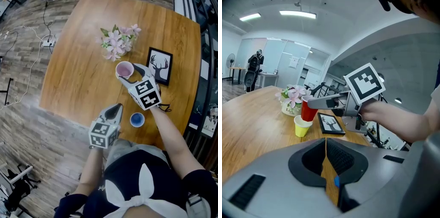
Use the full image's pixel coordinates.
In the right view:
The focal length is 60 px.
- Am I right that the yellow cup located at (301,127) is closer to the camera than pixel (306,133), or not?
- yes
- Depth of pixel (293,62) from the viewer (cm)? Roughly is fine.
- 211 cm
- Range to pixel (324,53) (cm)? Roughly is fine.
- 228 cm
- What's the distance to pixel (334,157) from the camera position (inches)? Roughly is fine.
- 3 in
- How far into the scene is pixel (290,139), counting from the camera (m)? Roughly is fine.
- 0.21 m
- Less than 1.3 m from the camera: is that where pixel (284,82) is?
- no
